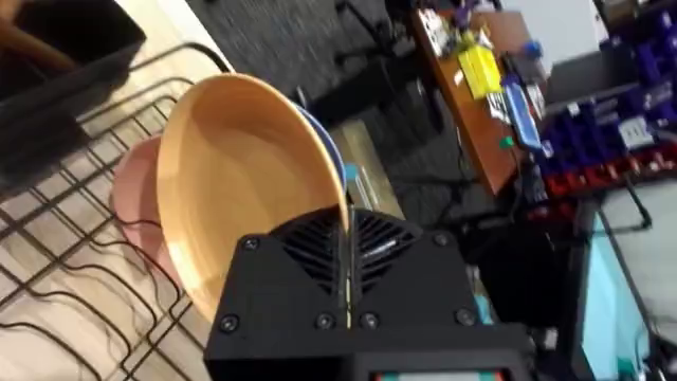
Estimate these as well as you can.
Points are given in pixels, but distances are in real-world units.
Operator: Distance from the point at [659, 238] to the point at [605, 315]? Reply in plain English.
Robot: A straight line from the point at [605, 315] to the point at [659, 238] would be 852 mm long.
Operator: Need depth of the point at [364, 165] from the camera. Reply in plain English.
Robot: From the viewpoint of this photo, the point at [364, 165] is 1659 mm away.
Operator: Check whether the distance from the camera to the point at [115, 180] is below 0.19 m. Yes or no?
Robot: No.
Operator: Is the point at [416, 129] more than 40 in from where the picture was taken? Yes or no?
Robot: Yes.
